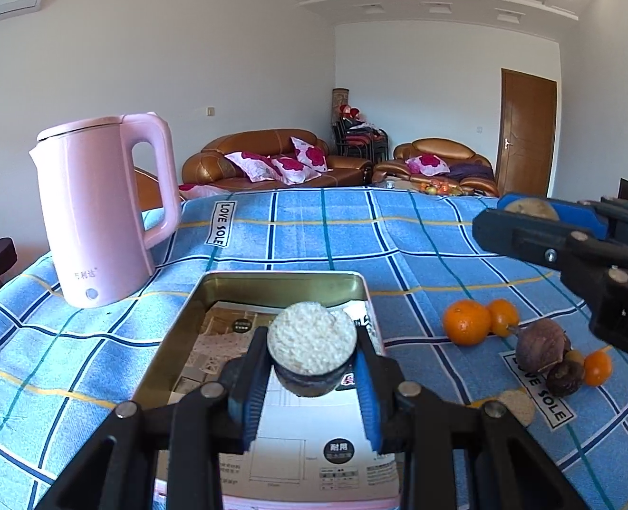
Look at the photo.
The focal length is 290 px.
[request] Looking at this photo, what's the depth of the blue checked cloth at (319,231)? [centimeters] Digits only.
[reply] 42.2
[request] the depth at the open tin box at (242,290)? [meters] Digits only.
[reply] 0.276
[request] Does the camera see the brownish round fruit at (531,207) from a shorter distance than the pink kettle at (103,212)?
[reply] yes
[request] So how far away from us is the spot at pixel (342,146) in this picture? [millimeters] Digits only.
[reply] 3901
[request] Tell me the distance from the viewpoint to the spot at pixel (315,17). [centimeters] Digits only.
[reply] 326.6
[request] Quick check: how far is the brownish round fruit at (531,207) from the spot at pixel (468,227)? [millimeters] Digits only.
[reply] 384
